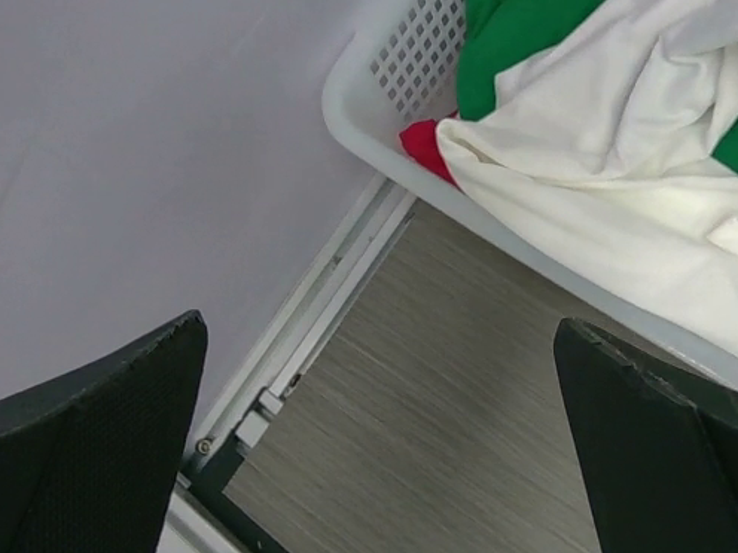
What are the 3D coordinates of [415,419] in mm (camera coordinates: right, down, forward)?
(32, 96, 395)

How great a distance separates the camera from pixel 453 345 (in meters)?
0.40

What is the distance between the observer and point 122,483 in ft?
0.34

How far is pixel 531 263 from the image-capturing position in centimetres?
29.1

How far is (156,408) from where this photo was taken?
0.12 m

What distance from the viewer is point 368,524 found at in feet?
1.28

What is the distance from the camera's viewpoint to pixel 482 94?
357 millimetres

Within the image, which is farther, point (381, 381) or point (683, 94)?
point (381, 381)

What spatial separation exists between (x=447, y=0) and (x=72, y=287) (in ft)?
0.92

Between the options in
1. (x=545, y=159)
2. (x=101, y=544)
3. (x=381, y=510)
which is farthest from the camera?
(x=381, y=510)

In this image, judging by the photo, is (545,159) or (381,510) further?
(381,510)

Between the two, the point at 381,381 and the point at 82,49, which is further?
the point at 381,381

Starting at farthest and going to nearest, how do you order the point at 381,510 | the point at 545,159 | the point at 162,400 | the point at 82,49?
the point at 381,510, the point at 545,159, the point at 82,49, the point at 162,400

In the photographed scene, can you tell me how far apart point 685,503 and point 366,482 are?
0.33 metres

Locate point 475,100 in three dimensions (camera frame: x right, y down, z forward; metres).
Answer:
(0.067, -0.111, 0.362)

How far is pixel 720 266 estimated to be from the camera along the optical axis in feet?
0.87

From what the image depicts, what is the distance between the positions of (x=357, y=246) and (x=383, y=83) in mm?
131

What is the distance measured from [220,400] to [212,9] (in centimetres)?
28.8

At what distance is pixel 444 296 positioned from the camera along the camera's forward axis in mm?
405

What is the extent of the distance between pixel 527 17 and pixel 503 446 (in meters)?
0.27

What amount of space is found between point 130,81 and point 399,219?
0.768 ft

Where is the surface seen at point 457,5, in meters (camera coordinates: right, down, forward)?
(0.059, -0.182, 0.381)

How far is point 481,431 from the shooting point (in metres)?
0.38
